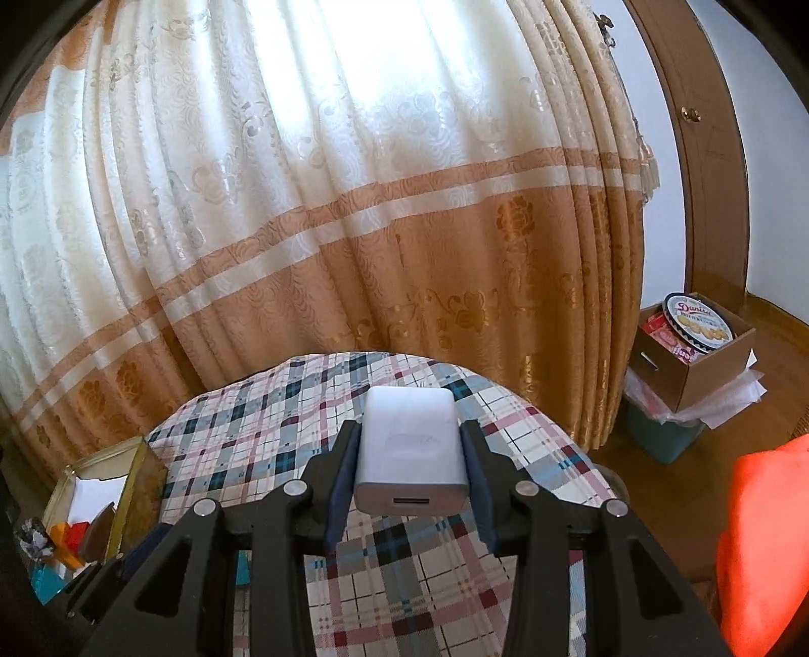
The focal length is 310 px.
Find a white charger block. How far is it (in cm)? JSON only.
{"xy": [411, 466], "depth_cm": 9.9}
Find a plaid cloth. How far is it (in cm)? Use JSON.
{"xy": [405, 584], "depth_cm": 13.3}
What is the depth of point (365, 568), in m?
0.15
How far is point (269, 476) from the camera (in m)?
0.24
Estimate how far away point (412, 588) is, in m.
0.13
